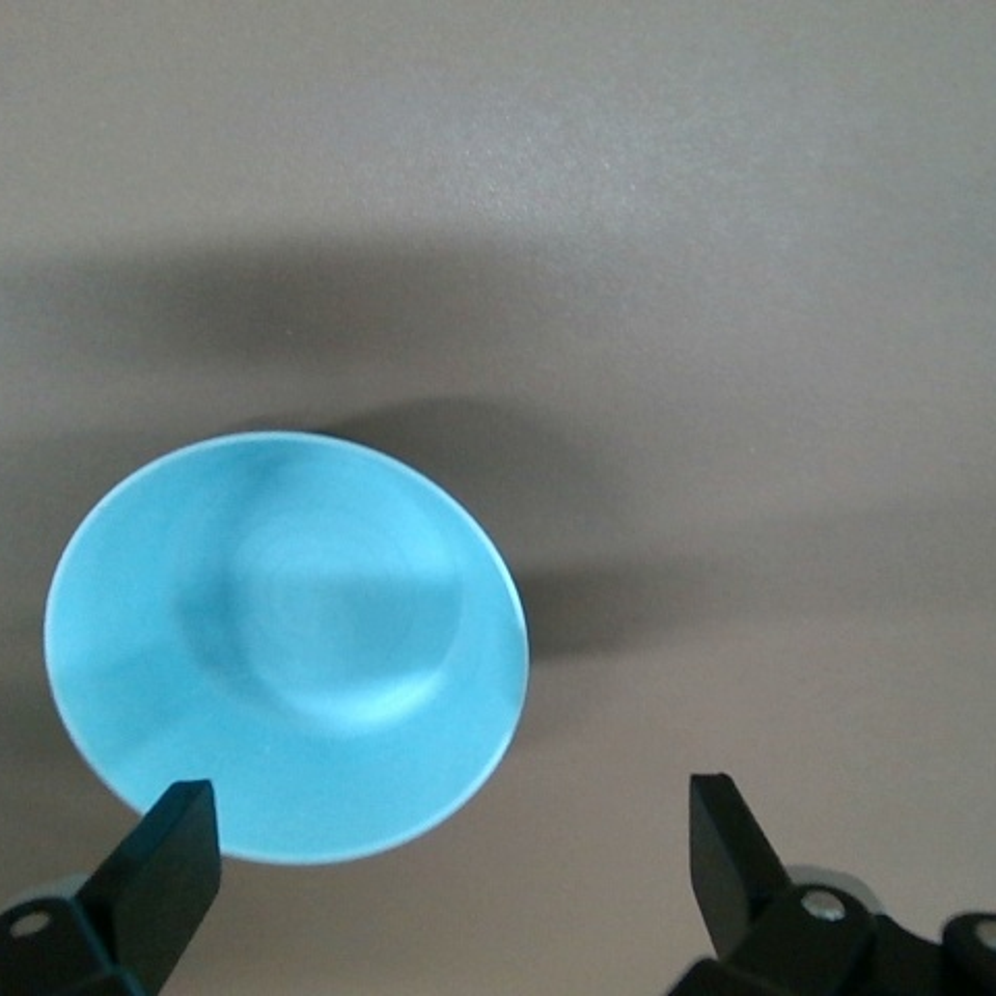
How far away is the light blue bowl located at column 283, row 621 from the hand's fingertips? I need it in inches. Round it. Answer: 4 in
